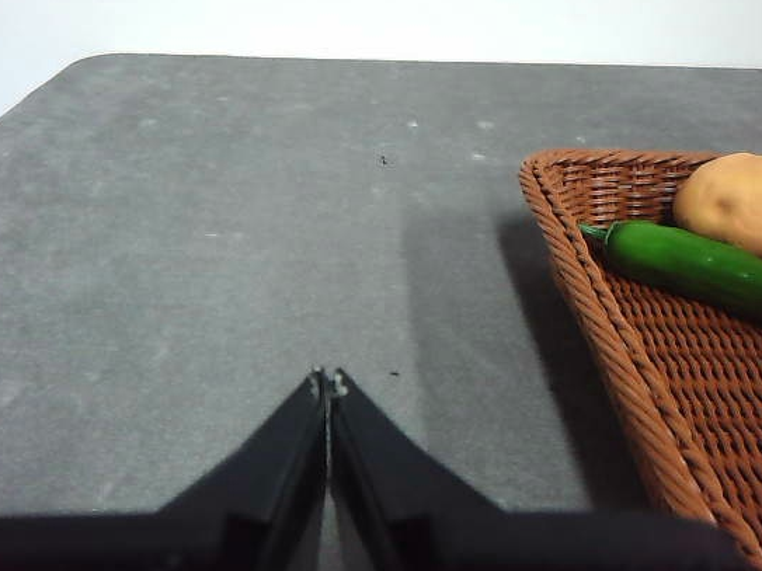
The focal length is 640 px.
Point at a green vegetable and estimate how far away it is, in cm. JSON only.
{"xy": [668, 257], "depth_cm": 31.3}
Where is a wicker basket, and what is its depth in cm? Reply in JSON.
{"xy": [684, 365], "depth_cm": 28.5}
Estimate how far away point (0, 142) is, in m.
0.527
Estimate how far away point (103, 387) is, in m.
0.293
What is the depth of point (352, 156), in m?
0.515
